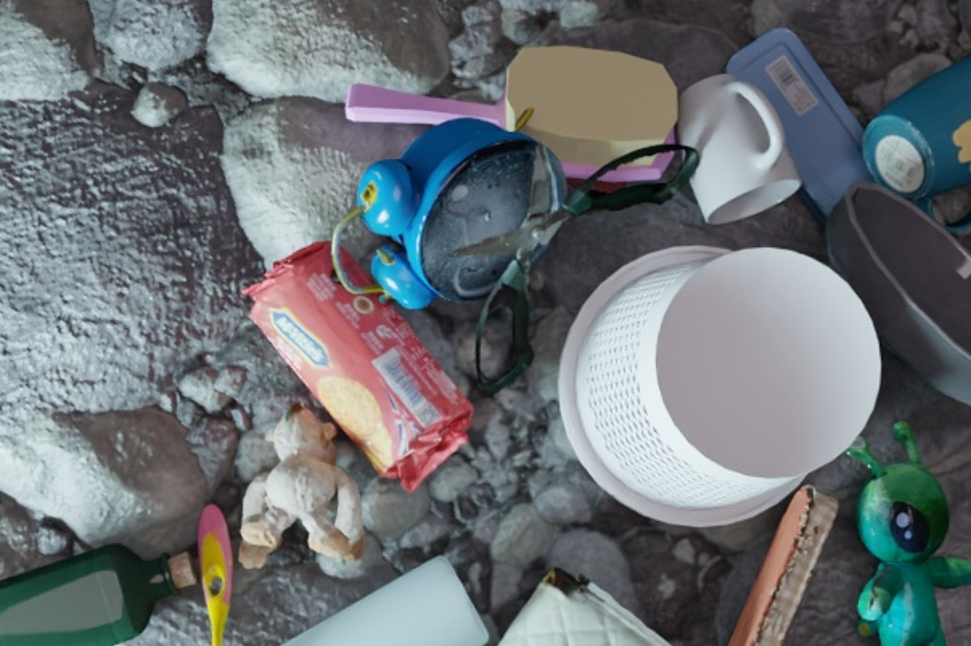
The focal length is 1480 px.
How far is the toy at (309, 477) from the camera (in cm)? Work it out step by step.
Opposite edges: (303, 406), (246, 568)
Physical size across the line of sight ≈ 11.3 cm
Size in pixels = √((303 − 246)² + (568 − 406)²) = 172 px
Distance = focal length × physical size ÷ size in pixels = 1480 × 11.3 ÷ 172 = 97.2 cm
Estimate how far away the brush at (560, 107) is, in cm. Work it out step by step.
Opposite edges: (349, 87), (674, 130)
Physical size across the line of sight ≈ 22.5 cm
Size in pixels = √((674 − 349)² + (130 − 87)²) = 328 px
Distance = focal length × physical size ÷ size in pixels = 1480 × 22.5 ÷ 328 = 101.5 cm
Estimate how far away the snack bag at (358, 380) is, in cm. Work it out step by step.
Opposite edges: (278, 261), (445, 461)
Physical size across the line of sight ≈ 17.2 cm
Size in pixels = √((445 − 278)² + (461 − 261)²) = 261 px
Distance = focal length × physical size ÷ size in pixels = 1480 × 17.2 ÷ 261 = 97.5 cm
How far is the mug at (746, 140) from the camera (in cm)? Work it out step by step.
Opposite edges: (708, 77), (755, 214)
Physical size across the line of sight ≈ 10.0 cm
Size in pixels = √((755 − 708)² + (214 − 77)²) = 145 px
Distance = focal length × physical size ÷ size in pixels = 1480 × 10.0 ÷ 145 = 102.1 cm
